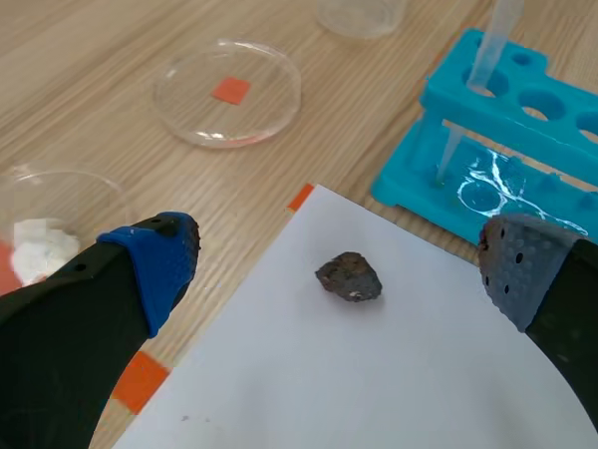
From the viewpoint of this photo, the small dark stone at 349,277 is 6.5 in away.
The spot at pixel 5,112 appears at a camera distance of 9.5 in.
Between the spot at pixel 89,112 and the spot at pixel 327,21, the nearer to the camera turns out to be the spot at pixel 89,112.
Taking depth into account, the spot at pixel 143,153 and the small dark stone at 349,277 are 5.5 in apart.
How much farther the spot at pixel 143,153 is than the spot at pixel 65,394 from the camera: 6.1 in.
Measured from the camera, the spot at pixel 335,109 is 9.6 in away.
Measured from the camera, the spot at pixel 306,149 is 8.9 in away.
Straight-line distance, the spot at pixel 335,109 to the spot at pixel 5,112: 8.0 in.
